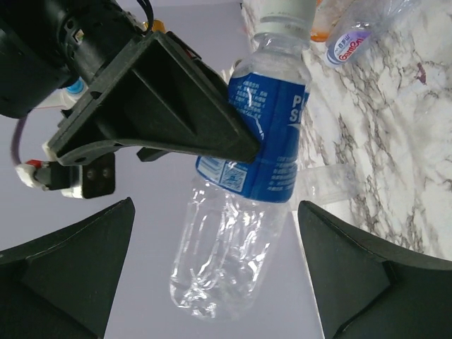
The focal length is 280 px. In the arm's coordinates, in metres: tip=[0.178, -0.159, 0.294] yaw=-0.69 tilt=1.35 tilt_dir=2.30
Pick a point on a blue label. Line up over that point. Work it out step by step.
Blue label: pixel (270, 104)
Where the gripper would land: (264, 199)
Offset right in the image ≈ -0.026 m (measured in the arm's xy plane; from this camera angle, the point appears right of the landing spot)
Offset up in the image ≈ 0.045 m
Image right, in the arm's axes = (cos(yaw), sin(yaw)) = (cos(-0.69), sin(-0.69)) = (0.771, -0.637)
Image up, in the arm's axes = (-sin(yaw), cos(yaw)) = (0.637, 0.771)
Move = offset right · image right + offset up · image up = -0.026 · (0.771, -0.637) + 0.045 · (0.637, 0.771) = (0.009, 0.051) m
Target = tip + move = (0.178, -0.159) + (0.009, 0.051) = (0.187, -0.108) m
Length of the move = √(0.009² + 0.051²) = 0.052 m
Already lined up (within 0.02 m)? 0.052 ≥ 0.02, so no
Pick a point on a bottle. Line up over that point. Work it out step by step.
Bottle: pixel (237, 212)
Where the gripper would land: (264, 199)
Offset right in the image ≈ -0.016 m
Offset up in the image ≈ -0.025 m
Image right, in the arm's axes = (cos(yaw), sin(yaw)) = (cos(-0.69), sin(-0.69)) = (0.771, -0.637)
Image up, in the arm's axes = (-sin(yaw), cos(yaw)) = (0.637, 0.771)
Move = offset right · image right + offset up · image up = -0.016 · (0.771, -0.637) + (-0.025) · (0.637, 0.771) = (-0.028, -0.009) m
Target = tip + move = (0.178, -0.159) + (-0.028, -0.009) = (0.150, -0.168) m
Length of the move = √((-0.028)² + (-0.009)²) = 0.029 m
Already lined up (within 0.02 m)? 0.029 ≥ 0.02, so no
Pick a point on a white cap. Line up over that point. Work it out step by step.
White cap: pixel (284, 17)
Where the gripper would land: (264, 199)
Offset right in the image ≈ -0.055 m (measured in the arm's xy plane; from this camera angle, the point appears right of the landing spot)
Offset up in the image ≈ 0.078 m
Image right, in the arm's axes = (cos(yaw), sin(yaw)) = (cos(-0.69), sin(-0.69)) = (0.771, -0.637)
Image up, in the arm's axes = (-sin(yaw), cos(yaw)) = (0.637, 0.771)
Move = offset right · image right + offset up · image up = -0.055 · (0.771, -0.637) + 0.078 · (0.637, 0.771) = (0.007, 0.095) m
Target = tip + move = (0.178, -0.159) + (0.007, 0.095) = (0.185, -0.064) m
Length of the move = √(0.007² + 0.095²) = 0.095 m
Already lined up (within 0.02 m)? 0.095 ≥ 0.02, so no
